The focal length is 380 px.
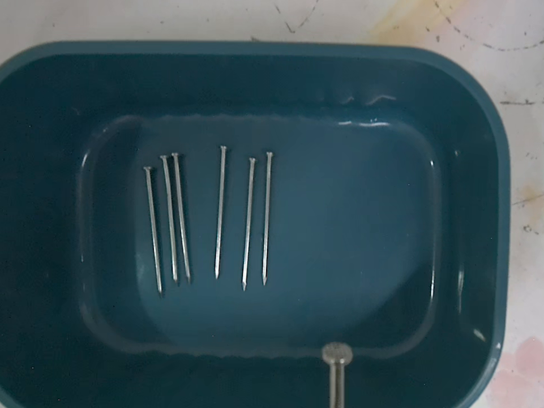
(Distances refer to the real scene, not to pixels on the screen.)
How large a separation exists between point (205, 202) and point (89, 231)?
0.070 metres

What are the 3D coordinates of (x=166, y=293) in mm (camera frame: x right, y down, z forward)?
(-62, 52, 245)

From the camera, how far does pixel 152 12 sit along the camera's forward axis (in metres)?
0.256

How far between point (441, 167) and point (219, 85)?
0.428 feet

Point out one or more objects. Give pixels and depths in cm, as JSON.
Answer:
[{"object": "box", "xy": [22, 213], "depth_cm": 21.8}]

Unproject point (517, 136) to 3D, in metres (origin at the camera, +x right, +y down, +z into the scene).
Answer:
(0.150, -0.039, 0.215)

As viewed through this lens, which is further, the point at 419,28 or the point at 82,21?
the point at 82,21

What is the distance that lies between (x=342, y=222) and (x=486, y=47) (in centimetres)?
13.2

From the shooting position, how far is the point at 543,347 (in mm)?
206

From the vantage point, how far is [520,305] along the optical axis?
210mm

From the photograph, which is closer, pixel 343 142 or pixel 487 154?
pixel 487 154

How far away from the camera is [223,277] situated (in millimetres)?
239

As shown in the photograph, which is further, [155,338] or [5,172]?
[155,338]

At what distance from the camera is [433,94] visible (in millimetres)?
183

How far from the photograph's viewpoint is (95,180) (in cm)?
25.1

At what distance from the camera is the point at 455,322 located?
0.624 ft

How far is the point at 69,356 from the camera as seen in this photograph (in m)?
0.221

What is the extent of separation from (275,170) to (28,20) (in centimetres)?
17.2
